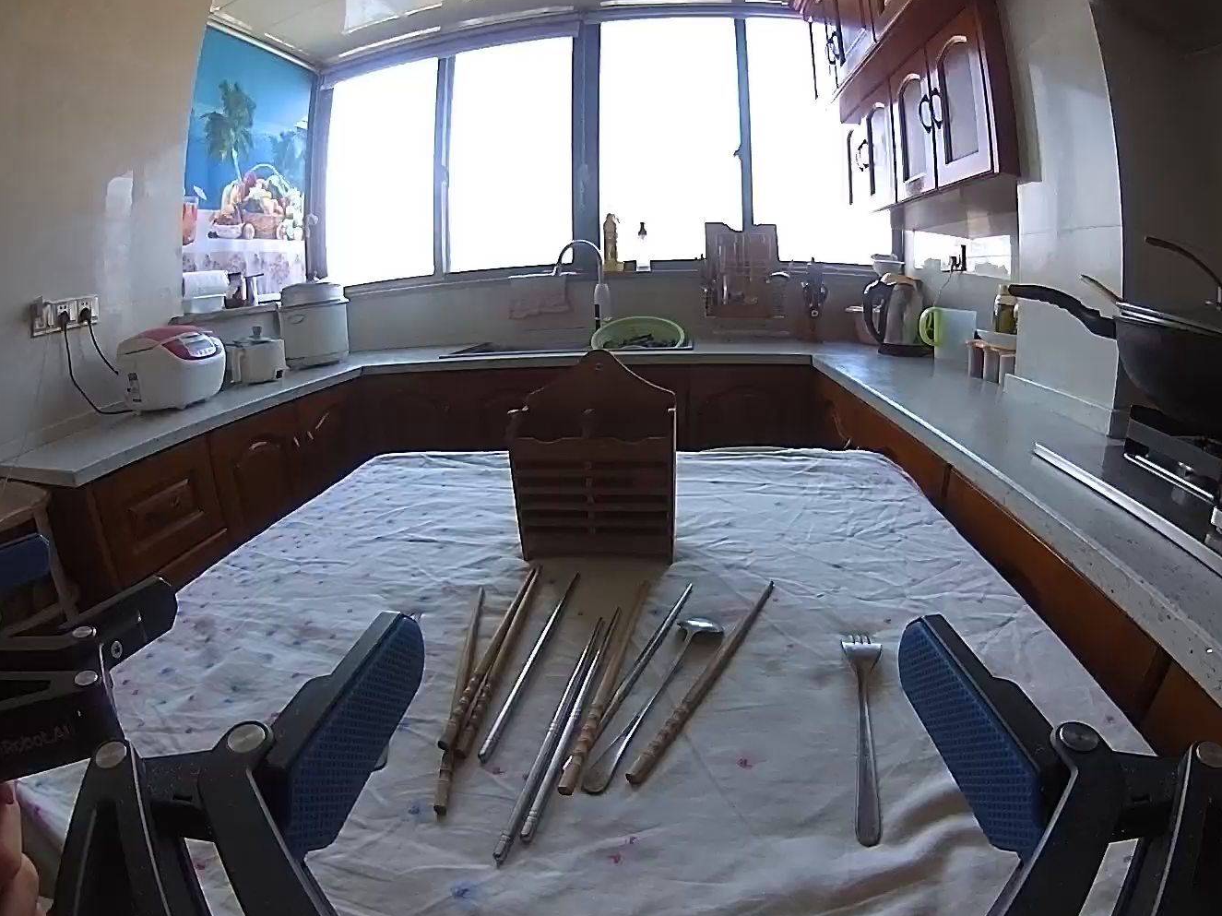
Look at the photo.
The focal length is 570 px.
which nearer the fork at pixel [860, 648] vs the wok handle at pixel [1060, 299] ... The fork
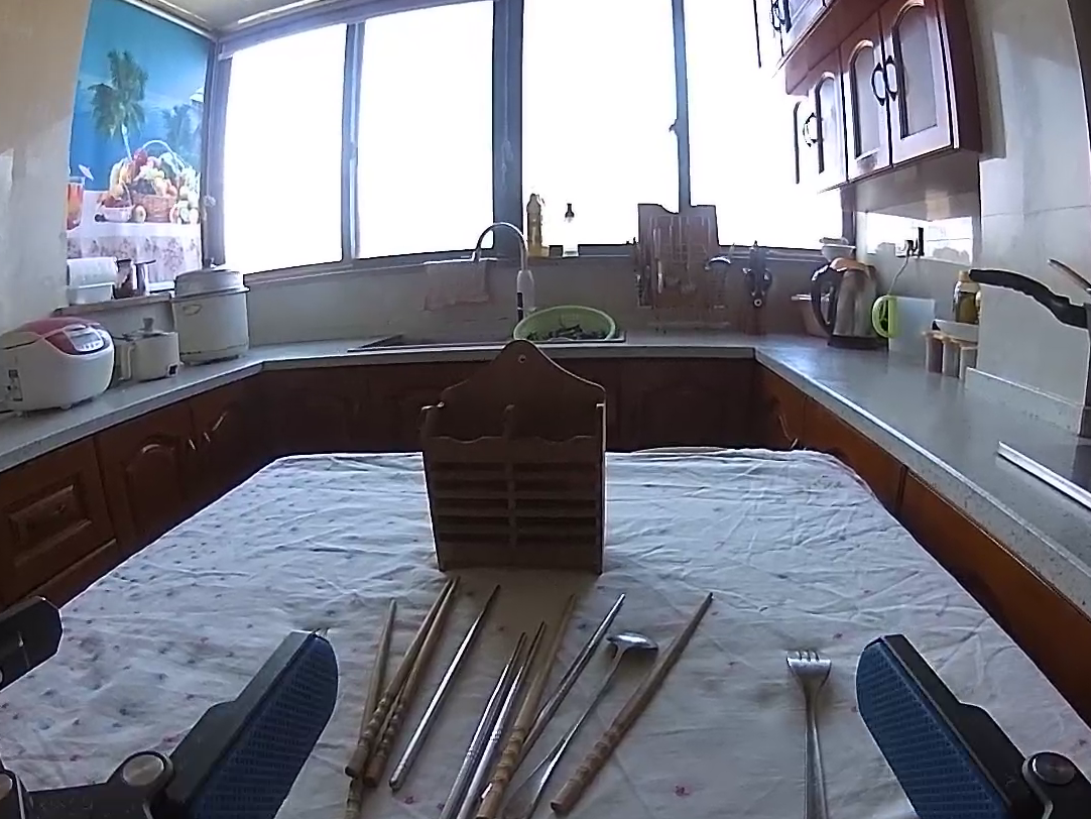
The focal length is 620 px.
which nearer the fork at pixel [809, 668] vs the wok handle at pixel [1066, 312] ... The fork
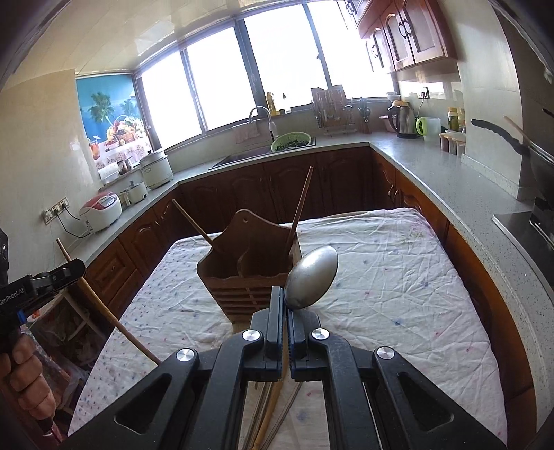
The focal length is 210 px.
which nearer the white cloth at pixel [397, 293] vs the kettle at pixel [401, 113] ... The white cloth
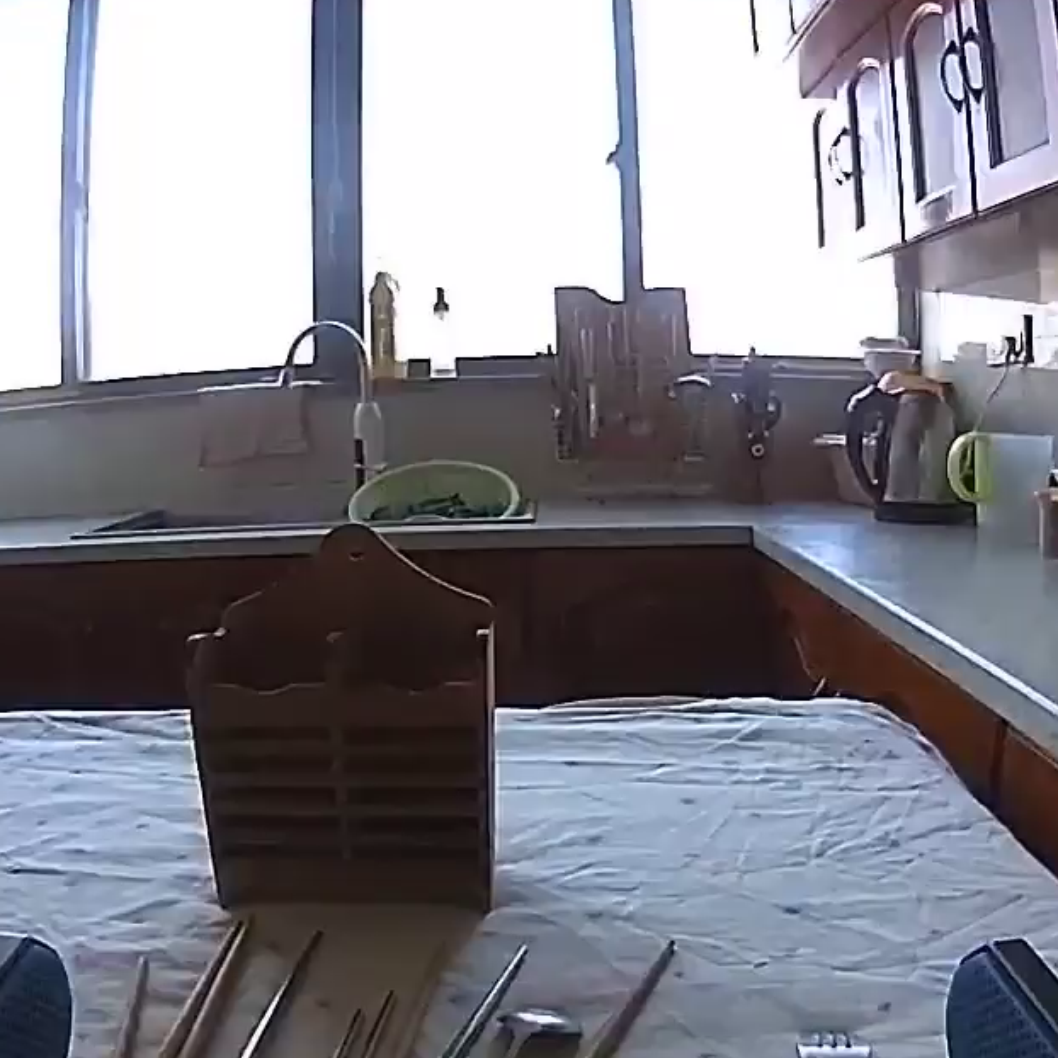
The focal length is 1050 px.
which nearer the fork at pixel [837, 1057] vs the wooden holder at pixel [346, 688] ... The fork
